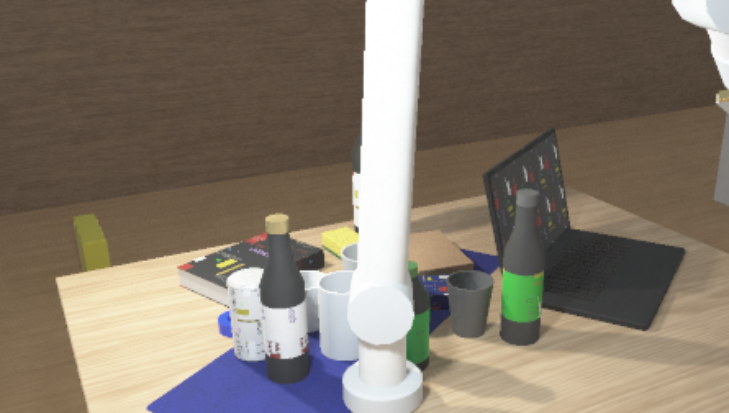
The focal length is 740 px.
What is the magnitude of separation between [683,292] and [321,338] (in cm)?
62.7

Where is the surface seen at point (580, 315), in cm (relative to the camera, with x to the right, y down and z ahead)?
(34.6, 17.5, 116.2)

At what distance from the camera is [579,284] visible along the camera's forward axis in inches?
49.06

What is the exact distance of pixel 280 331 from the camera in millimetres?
989

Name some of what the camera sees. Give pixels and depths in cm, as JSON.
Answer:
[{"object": "laptop", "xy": [579, 256], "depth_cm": 135.8}, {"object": "can", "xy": [246, 315], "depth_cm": 104.3}, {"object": "bottle", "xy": [523, 276], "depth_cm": 105.0}]

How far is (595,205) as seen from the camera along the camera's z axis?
1649 millimetres

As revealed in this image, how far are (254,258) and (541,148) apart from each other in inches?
22.31

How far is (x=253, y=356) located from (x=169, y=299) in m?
0.276

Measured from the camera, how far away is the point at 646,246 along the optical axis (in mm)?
1392

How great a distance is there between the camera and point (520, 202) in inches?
40.68

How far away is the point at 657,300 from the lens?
1.182 m

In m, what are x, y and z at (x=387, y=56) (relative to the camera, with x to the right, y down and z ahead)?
(0.025, -0.159, 0.796)

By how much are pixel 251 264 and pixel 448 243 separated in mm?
364

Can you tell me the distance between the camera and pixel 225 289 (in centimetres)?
123.1

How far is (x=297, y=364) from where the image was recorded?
3.317ft
